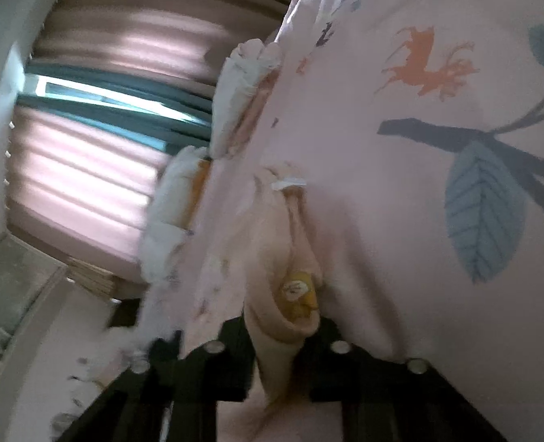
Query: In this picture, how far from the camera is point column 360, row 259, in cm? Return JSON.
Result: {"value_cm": 9.4}
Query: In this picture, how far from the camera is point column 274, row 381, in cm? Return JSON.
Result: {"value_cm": 8.2}
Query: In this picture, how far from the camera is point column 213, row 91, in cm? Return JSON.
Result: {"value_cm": 117.0}
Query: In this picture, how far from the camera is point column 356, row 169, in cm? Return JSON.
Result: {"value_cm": 12.0}
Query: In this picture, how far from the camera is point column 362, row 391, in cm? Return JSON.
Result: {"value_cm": 5.1}
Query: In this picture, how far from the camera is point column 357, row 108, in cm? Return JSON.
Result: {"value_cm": 13.9}
